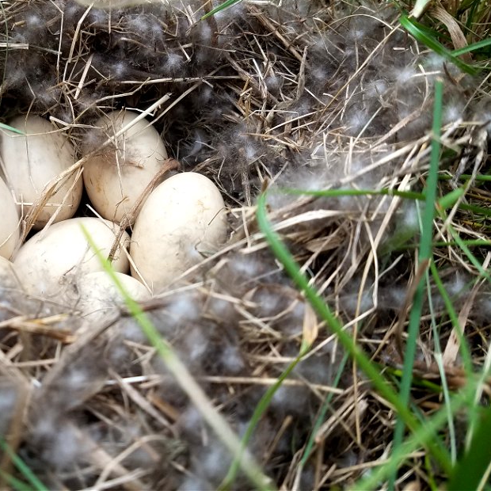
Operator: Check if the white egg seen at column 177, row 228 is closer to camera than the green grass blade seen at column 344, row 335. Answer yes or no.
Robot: no
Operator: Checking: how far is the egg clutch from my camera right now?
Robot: 18in
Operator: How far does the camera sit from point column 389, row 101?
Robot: 16in
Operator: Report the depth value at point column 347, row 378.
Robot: 14in
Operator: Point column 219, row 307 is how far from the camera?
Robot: 14in
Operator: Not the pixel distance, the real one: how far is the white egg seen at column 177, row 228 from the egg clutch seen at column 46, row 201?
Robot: 3in
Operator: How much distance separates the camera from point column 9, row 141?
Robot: 18in
